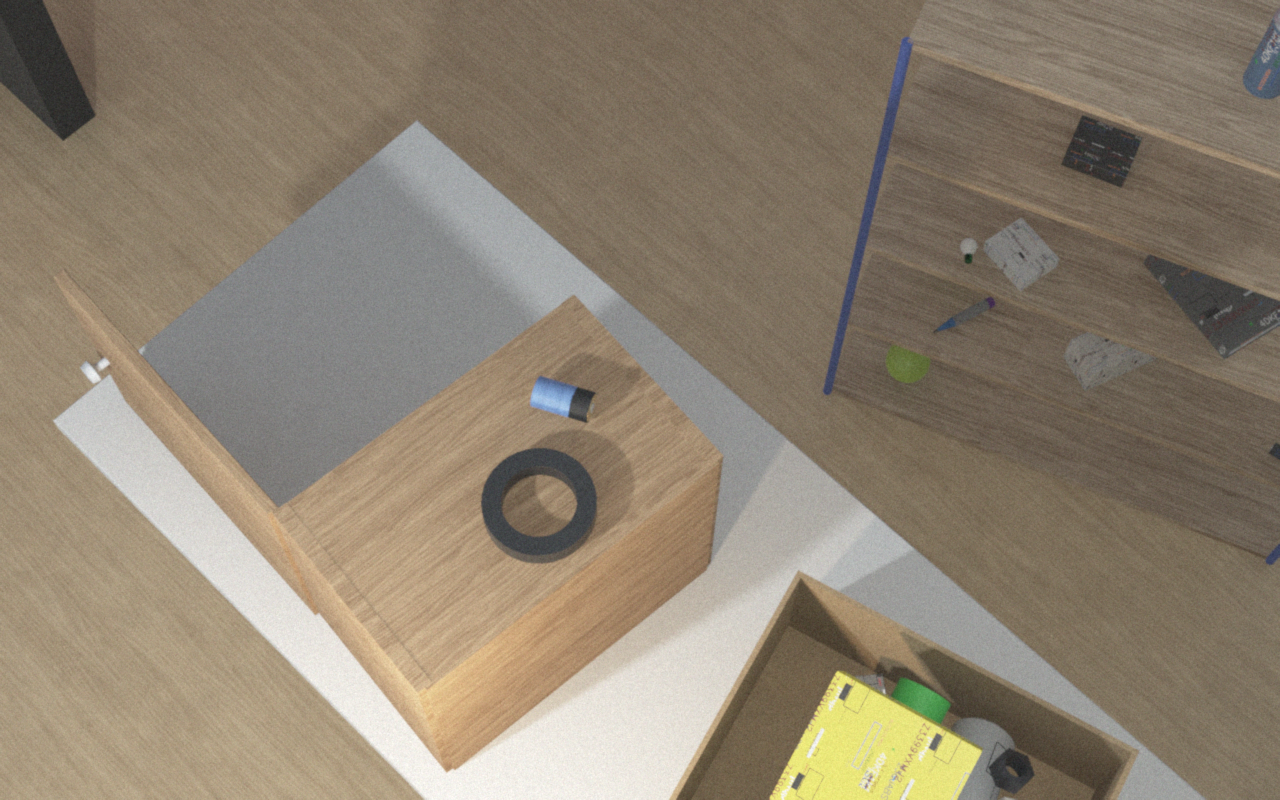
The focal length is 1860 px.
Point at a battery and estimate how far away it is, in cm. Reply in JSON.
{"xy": [563, 399], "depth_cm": 189.9}
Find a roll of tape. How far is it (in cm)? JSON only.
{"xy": [534, 467], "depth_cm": 187.8}
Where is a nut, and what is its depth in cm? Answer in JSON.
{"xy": [1017, 764], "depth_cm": 197.8}
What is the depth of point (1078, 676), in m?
3.10
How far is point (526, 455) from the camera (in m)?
1.88
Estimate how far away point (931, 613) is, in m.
2.17
